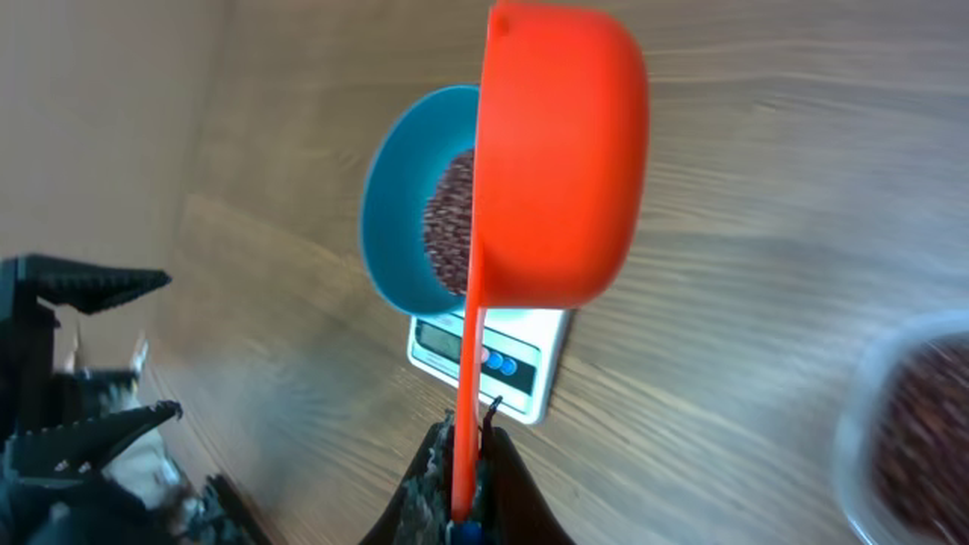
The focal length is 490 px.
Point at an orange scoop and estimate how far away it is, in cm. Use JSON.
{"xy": [563, 115], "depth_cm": 8.9}
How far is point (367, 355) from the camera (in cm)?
53.3
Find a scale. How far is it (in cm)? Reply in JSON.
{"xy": [523, 338], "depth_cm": 38.4}
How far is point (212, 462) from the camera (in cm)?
72.3
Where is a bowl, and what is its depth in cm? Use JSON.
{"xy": [432, 133], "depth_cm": 39.9}
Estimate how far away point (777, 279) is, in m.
0.300
